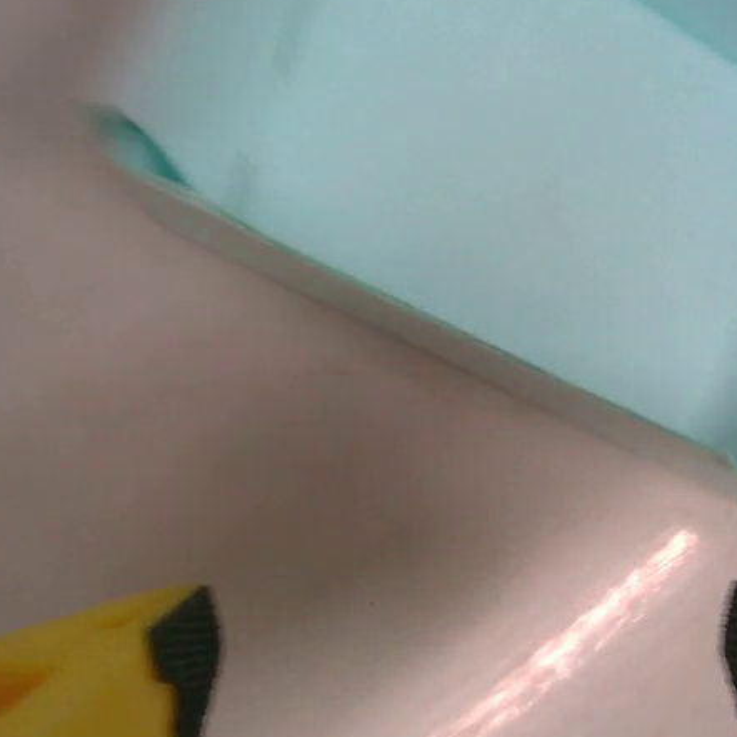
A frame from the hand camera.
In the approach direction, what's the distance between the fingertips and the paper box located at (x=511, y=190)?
8 centimeters.
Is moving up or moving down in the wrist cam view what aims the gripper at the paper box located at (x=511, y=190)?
Up from the camera's view.
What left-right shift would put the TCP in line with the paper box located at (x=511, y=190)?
Just about 1 centimeter to the right.
